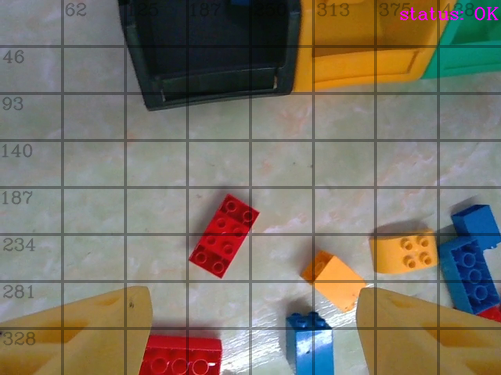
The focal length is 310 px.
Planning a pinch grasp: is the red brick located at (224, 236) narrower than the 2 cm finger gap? no
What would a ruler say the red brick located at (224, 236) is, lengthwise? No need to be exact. 6 cm
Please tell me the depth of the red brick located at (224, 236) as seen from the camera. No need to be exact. 25 cm
